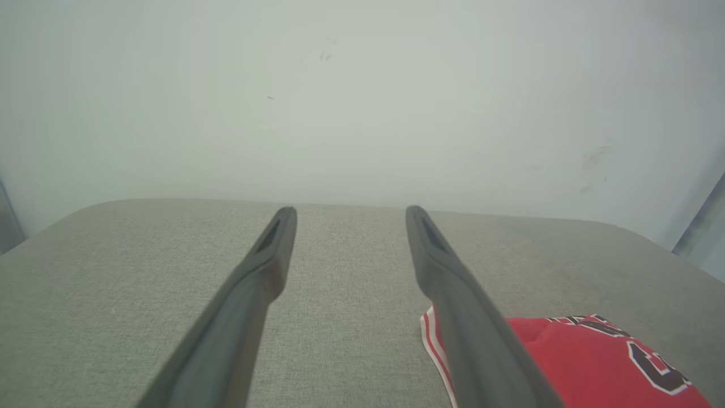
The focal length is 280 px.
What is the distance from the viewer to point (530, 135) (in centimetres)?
67.6

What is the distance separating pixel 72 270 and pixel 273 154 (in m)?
0.392

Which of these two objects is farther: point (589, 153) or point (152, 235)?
point (589, 153)

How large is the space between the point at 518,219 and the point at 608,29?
49.8 centimetres

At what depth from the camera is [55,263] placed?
293 mm

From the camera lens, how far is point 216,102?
1.838 feet

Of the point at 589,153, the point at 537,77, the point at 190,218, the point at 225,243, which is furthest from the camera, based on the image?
the point at 589,153

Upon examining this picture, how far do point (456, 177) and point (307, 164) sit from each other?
367 millimetres

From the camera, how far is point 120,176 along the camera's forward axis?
594mm

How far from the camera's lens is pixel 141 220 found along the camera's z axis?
0.393 metres

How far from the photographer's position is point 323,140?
2.030 ft

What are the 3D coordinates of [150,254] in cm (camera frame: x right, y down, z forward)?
(-25.0, 7.1, 32.3)

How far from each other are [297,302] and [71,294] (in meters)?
0.222

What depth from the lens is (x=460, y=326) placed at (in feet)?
0.205

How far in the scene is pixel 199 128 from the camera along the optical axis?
0.576m

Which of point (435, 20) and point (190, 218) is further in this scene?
point (435, 20)

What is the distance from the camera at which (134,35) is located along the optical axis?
494 millimetres

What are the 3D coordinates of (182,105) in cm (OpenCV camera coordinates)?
(-36.2, -18.1, 55.3)

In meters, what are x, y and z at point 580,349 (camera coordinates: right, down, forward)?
(0.179, 0.127, 0.216)

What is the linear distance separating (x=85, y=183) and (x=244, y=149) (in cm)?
36.5

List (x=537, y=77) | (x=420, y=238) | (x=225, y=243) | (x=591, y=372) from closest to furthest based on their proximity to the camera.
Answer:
(x=420, y=238) < (x=591, y=372) < (x=225, y=243) < (x=537, y=77)

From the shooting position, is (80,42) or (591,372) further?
(80,42)

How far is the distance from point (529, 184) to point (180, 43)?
863mm
